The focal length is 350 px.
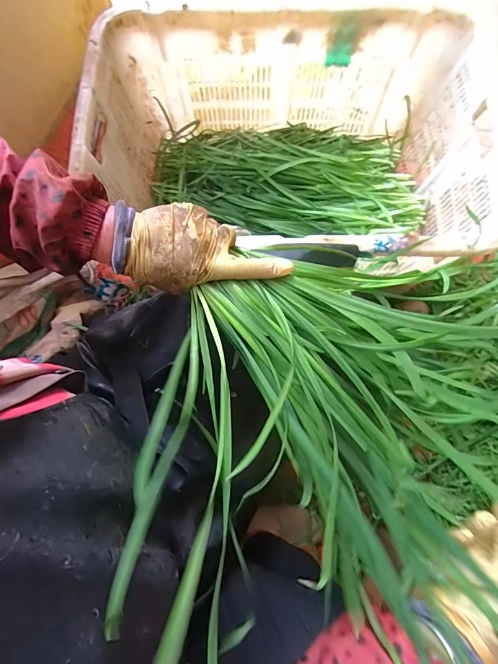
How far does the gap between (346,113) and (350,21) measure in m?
0.19

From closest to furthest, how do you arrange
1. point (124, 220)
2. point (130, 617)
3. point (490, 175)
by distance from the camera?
point (130, 617) → point (124, 220) → point (490, 175)

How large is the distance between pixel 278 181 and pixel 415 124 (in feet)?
1.05

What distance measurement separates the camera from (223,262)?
346 millimetres

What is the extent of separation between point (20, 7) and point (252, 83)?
53.3 cm

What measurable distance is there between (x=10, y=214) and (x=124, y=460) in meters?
0.22

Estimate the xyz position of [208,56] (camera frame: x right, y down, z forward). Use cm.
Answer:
(-7.7, -52.2, 66.1)

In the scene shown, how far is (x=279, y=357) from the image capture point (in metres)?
0.34

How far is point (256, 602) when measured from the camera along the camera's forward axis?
381mm

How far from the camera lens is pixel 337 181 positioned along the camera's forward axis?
748mm

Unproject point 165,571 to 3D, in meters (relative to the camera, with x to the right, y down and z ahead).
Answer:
(-0.058, 0.165, 0.241)

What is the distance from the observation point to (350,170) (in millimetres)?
745

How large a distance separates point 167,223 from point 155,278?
0.05m

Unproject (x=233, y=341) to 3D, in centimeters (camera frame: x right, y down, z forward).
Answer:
(-1.7, 1.0, 36.5)

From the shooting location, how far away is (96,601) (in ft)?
0.67

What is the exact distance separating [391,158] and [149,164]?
0.54m

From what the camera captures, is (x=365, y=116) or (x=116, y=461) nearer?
(x=116, y=461)

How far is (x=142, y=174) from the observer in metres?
0.76

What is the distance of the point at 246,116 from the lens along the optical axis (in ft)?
2.58

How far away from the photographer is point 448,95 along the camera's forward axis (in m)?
0.65

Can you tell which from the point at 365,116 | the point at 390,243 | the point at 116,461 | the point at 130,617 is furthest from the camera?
the point at 365,116

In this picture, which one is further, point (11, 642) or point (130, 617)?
point (130, 617)
